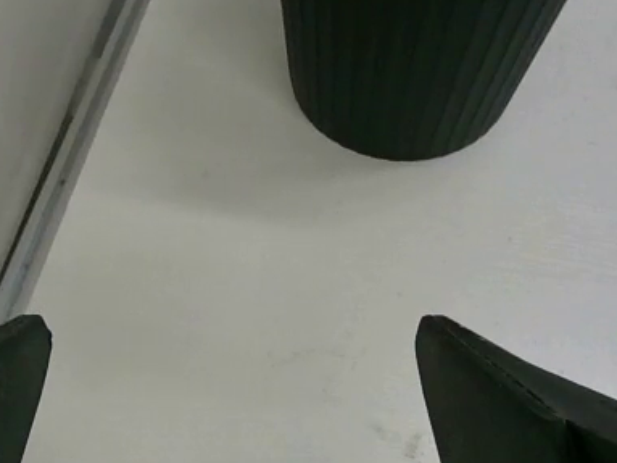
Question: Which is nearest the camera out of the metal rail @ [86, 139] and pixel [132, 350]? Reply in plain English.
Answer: I'd say pixel [132, 350].

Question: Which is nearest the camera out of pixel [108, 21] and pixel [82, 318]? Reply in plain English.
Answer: I'd say pixel [82, 318].

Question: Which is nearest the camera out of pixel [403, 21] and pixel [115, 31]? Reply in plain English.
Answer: I'd say pixel [403, 21].

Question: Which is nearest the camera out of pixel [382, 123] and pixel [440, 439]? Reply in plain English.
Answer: I'd say pixel [440, 439].

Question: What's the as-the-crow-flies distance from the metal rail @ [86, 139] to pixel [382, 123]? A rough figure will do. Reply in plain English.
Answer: Around 25 cm.

